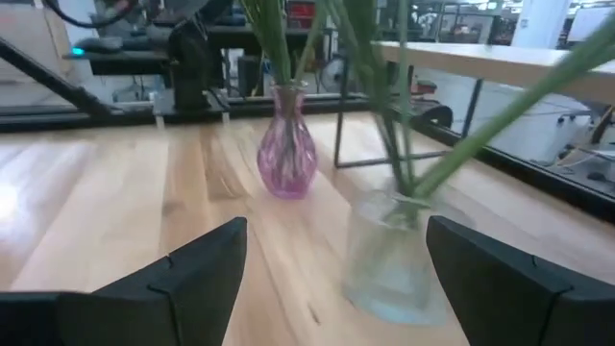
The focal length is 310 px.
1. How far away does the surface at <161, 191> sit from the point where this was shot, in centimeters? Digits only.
32.2
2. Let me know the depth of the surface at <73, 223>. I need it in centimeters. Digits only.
26.6
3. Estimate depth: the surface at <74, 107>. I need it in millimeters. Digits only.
521
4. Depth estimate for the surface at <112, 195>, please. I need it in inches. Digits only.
12.3
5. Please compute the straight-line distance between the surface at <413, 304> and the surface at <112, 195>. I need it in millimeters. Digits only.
294
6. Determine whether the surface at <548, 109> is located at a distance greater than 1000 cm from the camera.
no
